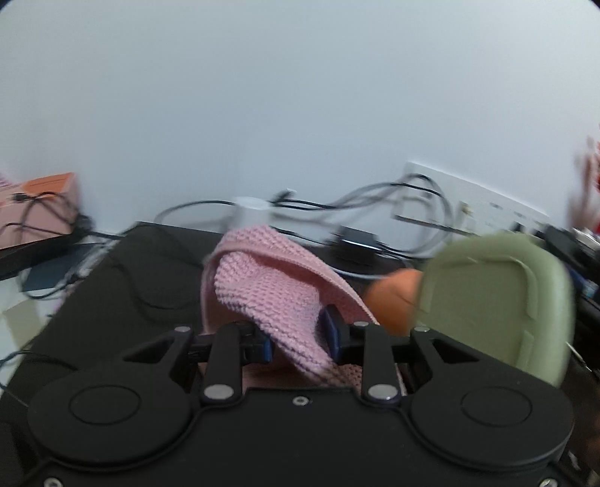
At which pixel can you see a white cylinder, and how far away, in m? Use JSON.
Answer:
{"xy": [249, 214], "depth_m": 0.336}

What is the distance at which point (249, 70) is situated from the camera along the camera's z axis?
34.6 cm

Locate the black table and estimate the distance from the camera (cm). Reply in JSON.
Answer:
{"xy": [131, 292], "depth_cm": 24.5}

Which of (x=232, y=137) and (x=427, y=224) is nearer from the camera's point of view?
(x=232, y=137)

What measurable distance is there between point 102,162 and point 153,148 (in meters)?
0.106

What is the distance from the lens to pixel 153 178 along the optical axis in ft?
1.295

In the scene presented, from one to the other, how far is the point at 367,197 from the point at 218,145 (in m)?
0.246

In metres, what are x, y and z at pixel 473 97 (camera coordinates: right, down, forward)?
(0.305, -0.254, 0.373)

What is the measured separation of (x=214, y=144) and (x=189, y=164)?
0.051 metres

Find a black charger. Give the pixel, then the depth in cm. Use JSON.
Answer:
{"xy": [356, 244], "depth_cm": 40.0}

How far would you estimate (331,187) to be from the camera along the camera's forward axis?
42.7cm

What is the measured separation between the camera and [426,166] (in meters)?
0.422

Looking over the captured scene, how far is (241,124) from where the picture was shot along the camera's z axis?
0.378 metres

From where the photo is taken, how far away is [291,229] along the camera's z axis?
44.9cm

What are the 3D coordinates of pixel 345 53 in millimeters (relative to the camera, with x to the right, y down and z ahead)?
(68, -281, 344)

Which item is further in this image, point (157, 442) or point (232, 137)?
point (232, 137)

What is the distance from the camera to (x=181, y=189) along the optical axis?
0.407m

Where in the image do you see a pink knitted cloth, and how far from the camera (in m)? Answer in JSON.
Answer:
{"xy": [270, 285], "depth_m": 0.116}

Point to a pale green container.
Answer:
[488, 300]

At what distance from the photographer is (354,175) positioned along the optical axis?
1.386 feet

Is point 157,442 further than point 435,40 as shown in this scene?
No

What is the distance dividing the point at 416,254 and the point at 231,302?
1.427ft

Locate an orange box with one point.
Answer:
[41,202]
